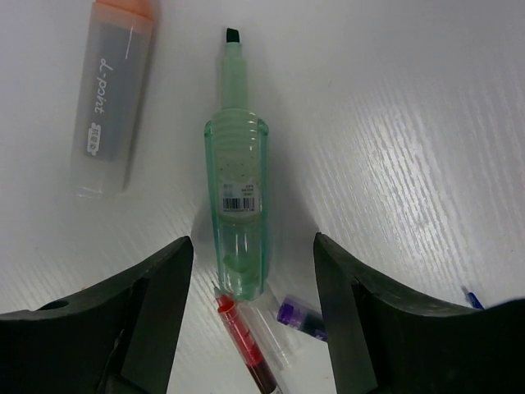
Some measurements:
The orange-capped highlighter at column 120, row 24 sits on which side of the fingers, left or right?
left
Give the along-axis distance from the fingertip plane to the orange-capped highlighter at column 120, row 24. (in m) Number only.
0.055
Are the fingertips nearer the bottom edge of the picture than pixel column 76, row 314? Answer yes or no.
No.
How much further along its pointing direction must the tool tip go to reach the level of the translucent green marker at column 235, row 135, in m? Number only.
0.025
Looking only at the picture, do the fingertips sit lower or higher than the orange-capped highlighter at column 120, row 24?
Lower.
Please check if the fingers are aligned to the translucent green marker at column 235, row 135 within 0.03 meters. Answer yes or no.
No.
